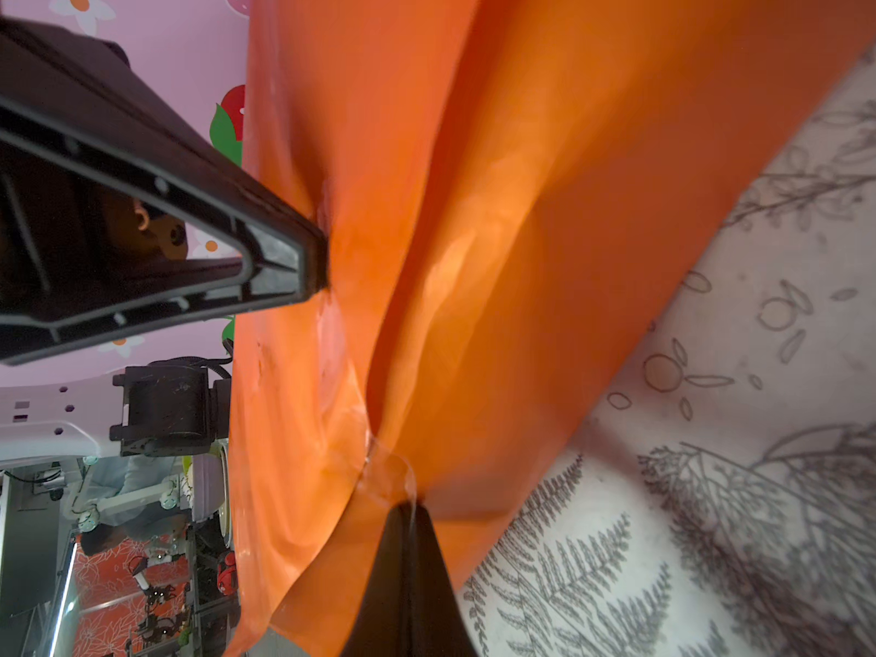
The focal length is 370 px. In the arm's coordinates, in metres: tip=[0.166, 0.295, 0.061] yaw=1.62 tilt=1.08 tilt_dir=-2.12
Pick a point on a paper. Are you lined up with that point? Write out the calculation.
Paper: pixel (516, 228)
Where the gripper would land if lowered vertically: (471, 513)
Offset right in the picture ≈ 0.045 m
Offset up in the picture ≈ 0.061 m
Picture right, in the arm's axes = (cos(yaw), sin(yaw)) = (cos(1.62), sin(1.62)) = (-0.049, 0.999)
Picture up, in the arm's axes = (-sin(yaw), cos(yaw)) = (-0.999, -0.049)
Move = offset right · picture right + offset up · picture up = 0.045 · (-0.049, 0.999) + 0.061 · (-0.999, -0.049) = (-0.063, 0.042) m
New position = tip + move = (0.166, 0.295) + (-0.063, 0.042) = (0.103, 0.337) m
Length of the move = √((-0.063)² + 0.042²) = 0.076 m
Lined up (within 0.02 m)? 0.076 ≥ 0.02, so no
